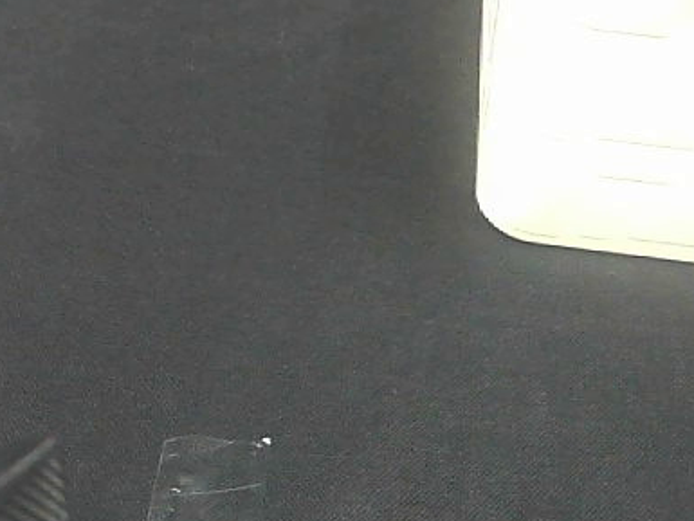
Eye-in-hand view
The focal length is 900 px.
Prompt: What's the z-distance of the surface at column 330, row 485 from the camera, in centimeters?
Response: ~37.0 centimetres.

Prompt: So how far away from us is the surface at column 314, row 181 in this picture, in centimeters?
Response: ~48.4 centimetres.

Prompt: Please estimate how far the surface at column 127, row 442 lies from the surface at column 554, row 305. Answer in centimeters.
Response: ~20.8 centimetres.

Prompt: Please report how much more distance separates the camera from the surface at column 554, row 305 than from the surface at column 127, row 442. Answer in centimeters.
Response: ~5.9 centimetres.

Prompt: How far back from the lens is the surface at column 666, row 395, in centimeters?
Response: ~40.6 centimetres.

